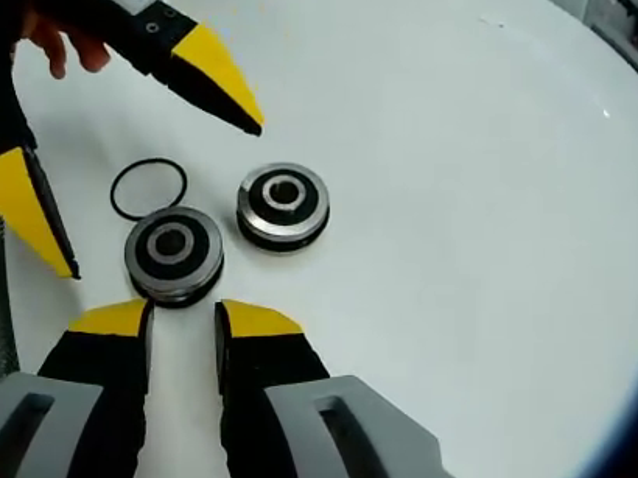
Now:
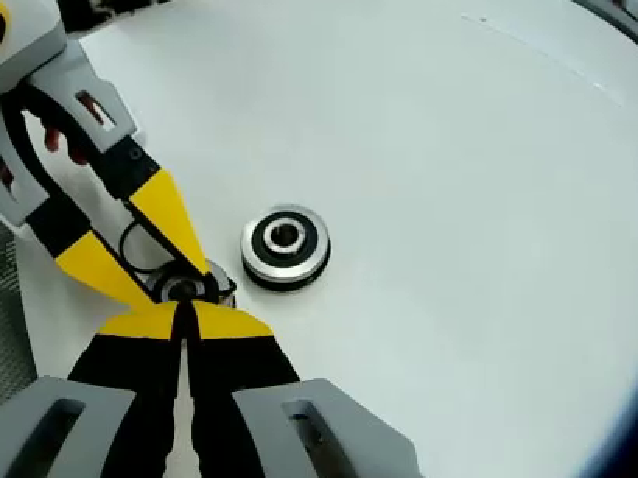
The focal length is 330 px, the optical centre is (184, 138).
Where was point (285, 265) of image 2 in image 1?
[282, 223]
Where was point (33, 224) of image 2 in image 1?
moved
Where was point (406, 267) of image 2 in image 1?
[404, 243]
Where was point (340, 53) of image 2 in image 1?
[354, 31]
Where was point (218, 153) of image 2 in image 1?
hidden
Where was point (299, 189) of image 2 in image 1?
[302, 151]
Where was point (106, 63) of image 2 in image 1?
hidden
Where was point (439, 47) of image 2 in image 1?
[453, 41]
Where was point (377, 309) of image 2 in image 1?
[371, 282]
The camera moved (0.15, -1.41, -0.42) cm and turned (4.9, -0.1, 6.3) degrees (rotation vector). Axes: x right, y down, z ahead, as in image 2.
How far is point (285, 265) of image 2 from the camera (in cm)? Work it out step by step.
Match in image 1: (282, 223)
Lens distortion: too large to triangulate
Depth by eye ≈ 13.3 cm
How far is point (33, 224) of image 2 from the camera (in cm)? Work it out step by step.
Match in image 1: it moved, so can't triangulate
Depth by eye ≈ 12.4 cm
